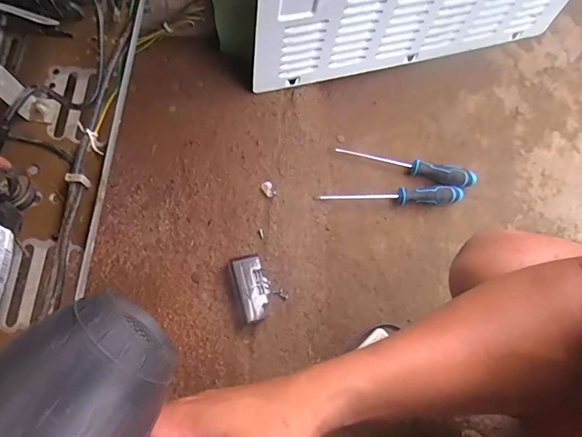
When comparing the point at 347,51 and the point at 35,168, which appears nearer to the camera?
the point at 35,168

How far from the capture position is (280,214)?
701 mm

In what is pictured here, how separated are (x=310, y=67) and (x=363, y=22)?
10.8cm

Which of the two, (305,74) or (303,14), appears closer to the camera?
(303,14)

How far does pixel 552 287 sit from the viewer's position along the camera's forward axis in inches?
12.04

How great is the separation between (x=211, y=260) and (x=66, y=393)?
0.50 m

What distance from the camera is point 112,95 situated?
39.3 cm

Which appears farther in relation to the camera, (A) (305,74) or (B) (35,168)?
(A) (305,74)

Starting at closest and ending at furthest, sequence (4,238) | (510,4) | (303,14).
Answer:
(4,238), (303,14), (510,4)

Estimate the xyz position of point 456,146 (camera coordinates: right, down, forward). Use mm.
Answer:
(301, -132, 778)

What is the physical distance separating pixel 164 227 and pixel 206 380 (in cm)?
24.8

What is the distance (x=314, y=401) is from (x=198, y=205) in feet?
1.55

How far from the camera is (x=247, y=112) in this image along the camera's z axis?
72.7 cm

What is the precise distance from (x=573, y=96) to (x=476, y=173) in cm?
28.2

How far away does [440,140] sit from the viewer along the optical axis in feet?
2.61

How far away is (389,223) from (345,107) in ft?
0.74

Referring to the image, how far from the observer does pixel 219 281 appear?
0.66m

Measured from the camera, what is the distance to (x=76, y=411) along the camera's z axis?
0.543 ft

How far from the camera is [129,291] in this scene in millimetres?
656

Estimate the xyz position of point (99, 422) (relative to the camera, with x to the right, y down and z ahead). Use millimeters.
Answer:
(-79, 83, 170)

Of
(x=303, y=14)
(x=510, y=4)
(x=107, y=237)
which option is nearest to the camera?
(x=303, y=14)

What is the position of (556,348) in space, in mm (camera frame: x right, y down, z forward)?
(179, 88, 291)

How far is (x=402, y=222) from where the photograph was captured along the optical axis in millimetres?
751
